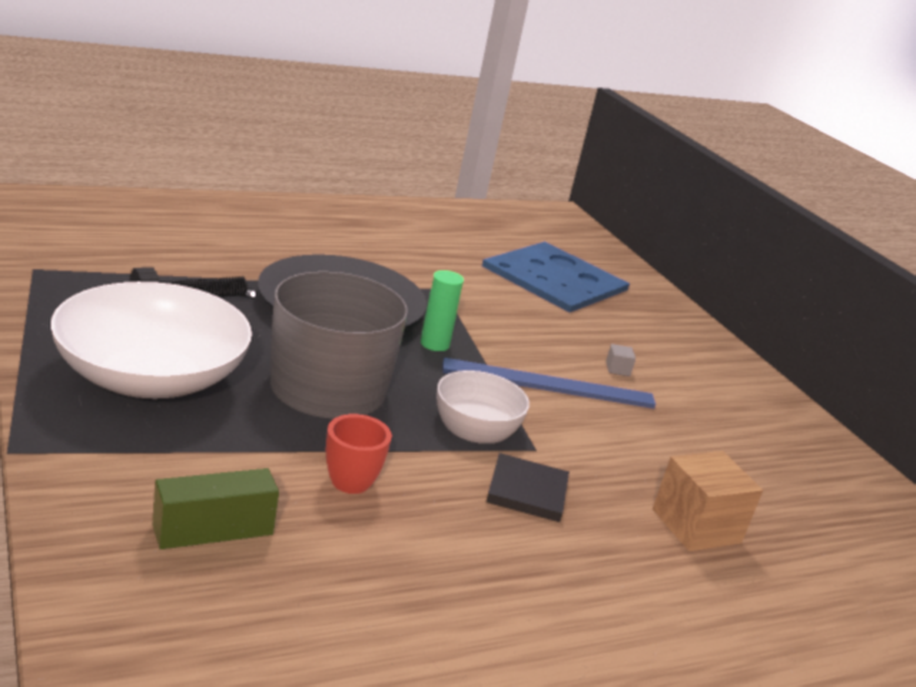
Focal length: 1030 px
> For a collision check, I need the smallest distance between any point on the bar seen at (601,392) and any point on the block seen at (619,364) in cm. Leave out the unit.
3.7
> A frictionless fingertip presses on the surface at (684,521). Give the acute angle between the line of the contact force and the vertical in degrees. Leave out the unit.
90
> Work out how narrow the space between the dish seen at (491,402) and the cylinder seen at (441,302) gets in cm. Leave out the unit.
8.7
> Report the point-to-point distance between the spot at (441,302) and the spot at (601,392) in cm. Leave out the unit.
17.7
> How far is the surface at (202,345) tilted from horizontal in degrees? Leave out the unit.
36
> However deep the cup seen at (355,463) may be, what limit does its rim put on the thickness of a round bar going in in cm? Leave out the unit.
4.1
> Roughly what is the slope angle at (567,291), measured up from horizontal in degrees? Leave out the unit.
0
